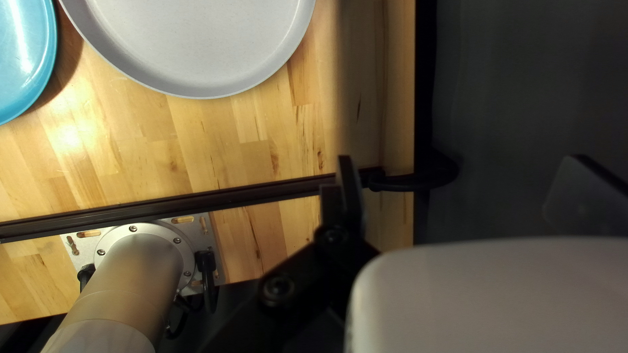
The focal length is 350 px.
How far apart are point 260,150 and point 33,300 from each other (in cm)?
37.6

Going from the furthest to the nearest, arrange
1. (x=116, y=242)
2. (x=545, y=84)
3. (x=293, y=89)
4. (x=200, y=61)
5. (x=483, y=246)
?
(x=116, y=242), (x=293, y=89), (x=200, y=61), (x=545, y=84), (x=483, y=246)

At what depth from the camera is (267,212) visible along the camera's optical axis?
18.33 inches

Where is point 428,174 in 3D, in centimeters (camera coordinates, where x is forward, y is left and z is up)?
(44.2, -15.0, 0.1)

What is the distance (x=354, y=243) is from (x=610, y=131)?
0.31 meters

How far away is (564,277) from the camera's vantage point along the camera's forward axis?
0.226ft

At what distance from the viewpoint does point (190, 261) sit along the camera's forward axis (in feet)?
1.56

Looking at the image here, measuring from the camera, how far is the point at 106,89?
0.38 metres

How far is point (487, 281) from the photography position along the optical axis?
69 millimetres

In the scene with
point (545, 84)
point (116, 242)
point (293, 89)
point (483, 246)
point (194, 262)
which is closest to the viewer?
point (483, 246)

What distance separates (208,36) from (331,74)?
0.14 meters

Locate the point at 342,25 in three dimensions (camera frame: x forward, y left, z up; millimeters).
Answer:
(387, -35, 167)

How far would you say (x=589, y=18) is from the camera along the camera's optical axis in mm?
288

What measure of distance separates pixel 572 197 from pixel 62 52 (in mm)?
450

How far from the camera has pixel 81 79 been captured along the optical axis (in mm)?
375

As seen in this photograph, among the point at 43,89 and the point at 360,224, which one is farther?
the point at 43,89

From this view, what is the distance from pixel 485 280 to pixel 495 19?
410 millimetres

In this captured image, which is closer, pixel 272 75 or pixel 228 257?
pixel 272 75

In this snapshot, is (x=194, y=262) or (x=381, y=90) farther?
(x=194, y=262)

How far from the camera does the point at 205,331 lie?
21.38 inches

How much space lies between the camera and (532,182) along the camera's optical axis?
0.37 metres

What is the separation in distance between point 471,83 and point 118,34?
0.41 m

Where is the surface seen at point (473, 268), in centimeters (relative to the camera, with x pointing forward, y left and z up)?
(7.2, -3.4, -1.9)
